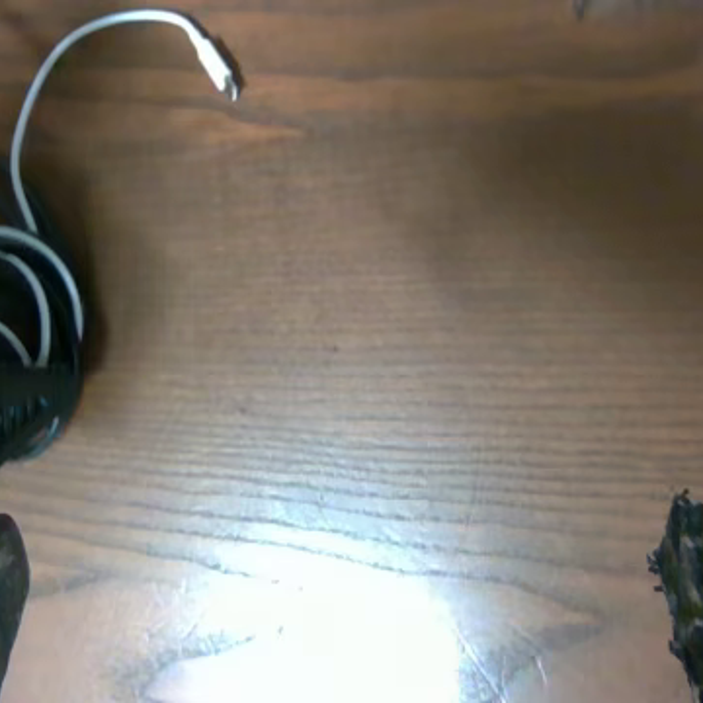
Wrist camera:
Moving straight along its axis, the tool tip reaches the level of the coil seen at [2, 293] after 0.174 m.
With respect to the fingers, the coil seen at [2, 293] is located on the left.
